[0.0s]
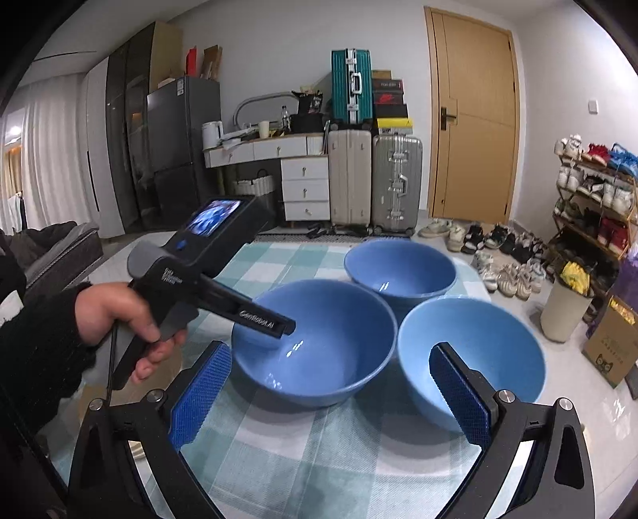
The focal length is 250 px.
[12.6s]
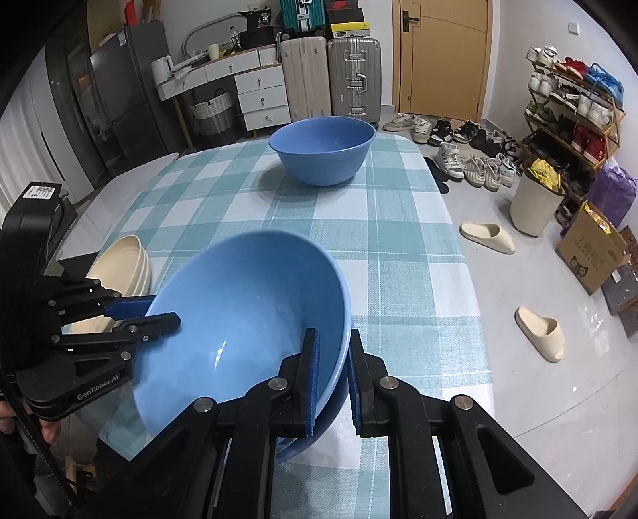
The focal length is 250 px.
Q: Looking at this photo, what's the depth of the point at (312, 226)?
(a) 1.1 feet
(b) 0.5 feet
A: a
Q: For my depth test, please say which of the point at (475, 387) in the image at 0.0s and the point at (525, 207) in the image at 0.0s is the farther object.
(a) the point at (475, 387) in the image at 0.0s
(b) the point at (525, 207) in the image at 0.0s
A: b
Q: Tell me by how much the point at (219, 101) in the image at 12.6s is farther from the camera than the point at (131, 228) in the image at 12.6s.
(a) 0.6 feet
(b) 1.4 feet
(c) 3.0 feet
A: c
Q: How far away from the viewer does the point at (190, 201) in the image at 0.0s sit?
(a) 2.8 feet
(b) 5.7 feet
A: b
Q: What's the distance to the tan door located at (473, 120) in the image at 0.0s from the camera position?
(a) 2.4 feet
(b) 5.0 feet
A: b
